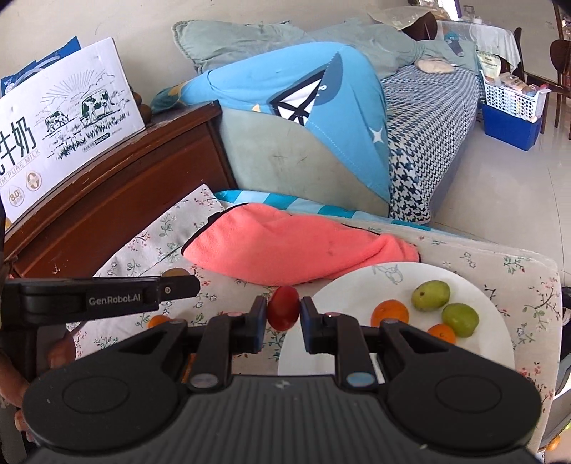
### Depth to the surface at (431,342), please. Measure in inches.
About 2.7 inches.

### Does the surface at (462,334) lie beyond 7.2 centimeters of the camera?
Yes.

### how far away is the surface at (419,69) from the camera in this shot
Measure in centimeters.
About 106.4 centimeters.

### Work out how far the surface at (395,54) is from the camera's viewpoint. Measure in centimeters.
About 105.9 centimeters.

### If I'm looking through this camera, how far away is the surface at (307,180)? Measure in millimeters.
About 414 millimeters.

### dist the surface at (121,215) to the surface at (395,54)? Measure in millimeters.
About 1452 millimeters.

